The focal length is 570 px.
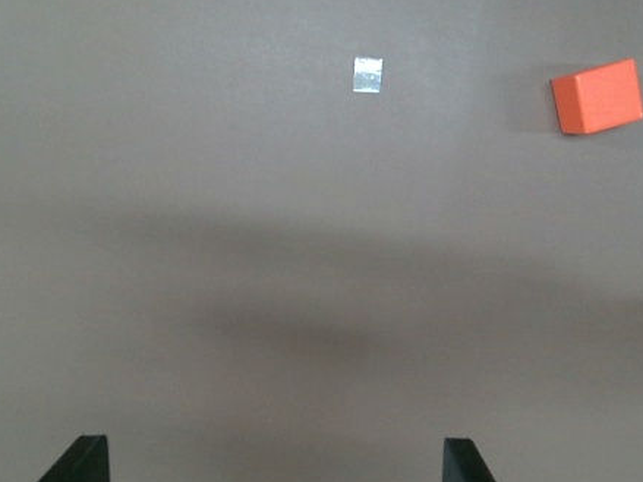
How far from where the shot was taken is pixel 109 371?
0.56m

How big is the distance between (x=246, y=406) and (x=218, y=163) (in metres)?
0.24

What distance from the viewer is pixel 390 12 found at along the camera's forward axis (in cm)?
49.3

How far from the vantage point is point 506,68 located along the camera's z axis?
1.650 ft

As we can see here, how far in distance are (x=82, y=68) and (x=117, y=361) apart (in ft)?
0.91

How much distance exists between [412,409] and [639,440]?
0.23m

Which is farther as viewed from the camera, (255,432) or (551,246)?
(255,432)

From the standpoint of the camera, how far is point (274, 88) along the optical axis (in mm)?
505

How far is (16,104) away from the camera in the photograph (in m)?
0.51

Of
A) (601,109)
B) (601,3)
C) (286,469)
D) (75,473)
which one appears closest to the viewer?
(75,473)

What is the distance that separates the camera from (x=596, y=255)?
0.54 metres

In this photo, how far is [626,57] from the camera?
50.2cm

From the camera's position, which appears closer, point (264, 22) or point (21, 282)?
point (264, 22)

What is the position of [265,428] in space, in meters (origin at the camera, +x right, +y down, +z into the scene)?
(-0.056, 0.188, 0.568)

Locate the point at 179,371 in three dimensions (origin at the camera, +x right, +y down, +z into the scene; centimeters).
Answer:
(-14.0, 12.8, 55.6)

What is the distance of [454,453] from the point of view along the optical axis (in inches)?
5.55

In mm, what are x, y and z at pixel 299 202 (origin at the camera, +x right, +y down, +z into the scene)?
(-20, -35, 525)

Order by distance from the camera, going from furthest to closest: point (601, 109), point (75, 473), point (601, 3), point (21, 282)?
point (21, 282)
point (601, 3)
point (601, 109)
point (75, 473)

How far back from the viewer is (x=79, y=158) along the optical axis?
51.5cm

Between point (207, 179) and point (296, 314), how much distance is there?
15.2 centimetres

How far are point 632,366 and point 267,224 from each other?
15.04 inches

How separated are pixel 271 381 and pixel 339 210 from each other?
18.2 centimetres

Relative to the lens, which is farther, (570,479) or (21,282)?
(570,479)
